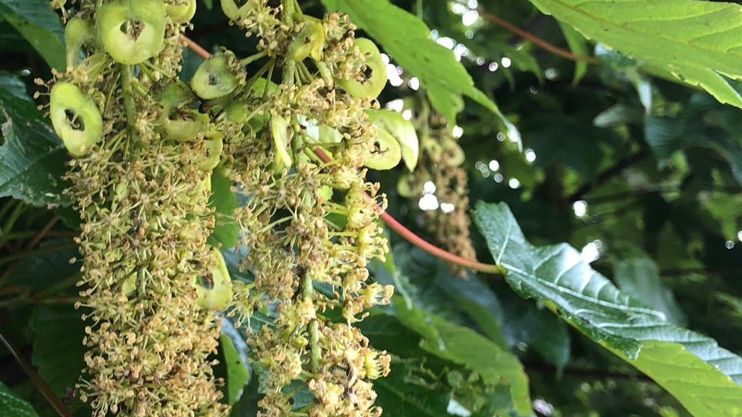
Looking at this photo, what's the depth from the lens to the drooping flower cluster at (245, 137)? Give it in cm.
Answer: 19.3 cm.
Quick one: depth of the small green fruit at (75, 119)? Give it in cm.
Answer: 18.7 cm.
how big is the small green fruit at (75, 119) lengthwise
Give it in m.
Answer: 0.011 m.
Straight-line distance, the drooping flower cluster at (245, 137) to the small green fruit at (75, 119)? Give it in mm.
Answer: 26 mm.
